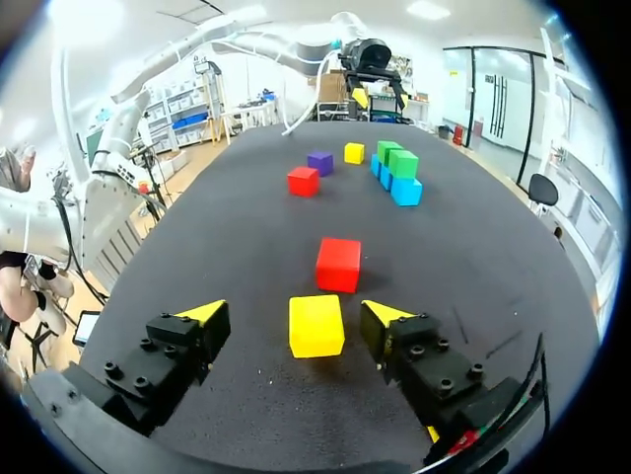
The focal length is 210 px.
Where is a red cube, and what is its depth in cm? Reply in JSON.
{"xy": [337, 264], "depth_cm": 14.1}
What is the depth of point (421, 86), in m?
3.31
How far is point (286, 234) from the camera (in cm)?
21.6
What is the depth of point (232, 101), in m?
3.59
